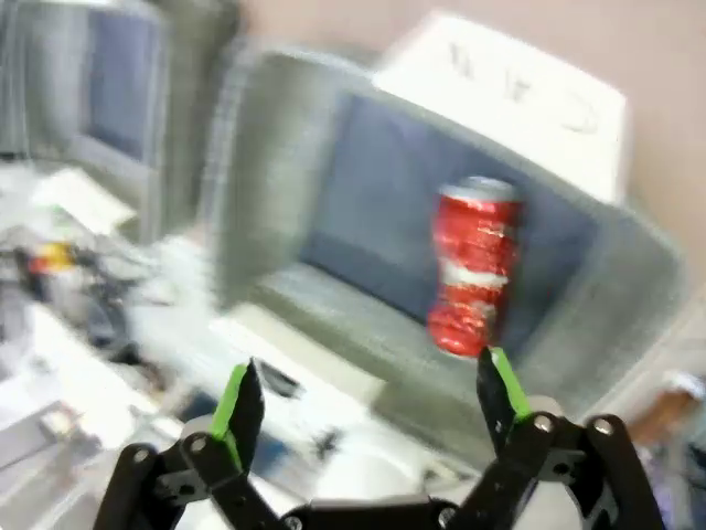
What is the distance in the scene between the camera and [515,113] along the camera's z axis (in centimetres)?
18.2

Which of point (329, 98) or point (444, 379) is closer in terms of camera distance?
point (329, 98)

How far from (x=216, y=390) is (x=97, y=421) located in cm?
49.6

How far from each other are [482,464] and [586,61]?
311 millimetres

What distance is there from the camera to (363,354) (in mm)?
350

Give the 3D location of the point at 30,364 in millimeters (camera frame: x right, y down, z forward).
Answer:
(-888, 250, 833)

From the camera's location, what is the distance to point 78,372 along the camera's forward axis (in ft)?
2.806

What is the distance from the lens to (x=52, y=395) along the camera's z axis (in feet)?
2.316

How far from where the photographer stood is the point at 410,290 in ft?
1.153

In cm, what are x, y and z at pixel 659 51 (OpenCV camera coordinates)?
(21.4, -15.6, 18.9)

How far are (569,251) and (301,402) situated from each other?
0.578 metres

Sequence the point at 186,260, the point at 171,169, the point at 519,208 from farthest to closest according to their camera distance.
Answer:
the point at 186,260
the point at 171,169
the point at 519,208

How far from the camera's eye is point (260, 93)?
245mm

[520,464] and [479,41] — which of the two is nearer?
[520,464]

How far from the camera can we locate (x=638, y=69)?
20.3 centimetres

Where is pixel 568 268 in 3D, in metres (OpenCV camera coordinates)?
(0.168, -0.004, 0.284)

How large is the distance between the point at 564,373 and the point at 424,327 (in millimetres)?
133

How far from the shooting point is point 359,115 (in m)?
0.294

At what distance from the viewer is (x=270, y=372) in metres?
0.578

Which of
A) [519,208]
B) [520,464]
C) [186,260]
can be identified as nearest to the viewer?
[520,464]

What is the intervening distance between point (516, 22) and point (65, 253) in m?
0.992

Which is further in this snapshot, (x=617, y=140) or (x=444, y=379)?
(x=444, y=379)

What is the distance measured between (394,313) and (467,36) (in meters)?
0.240
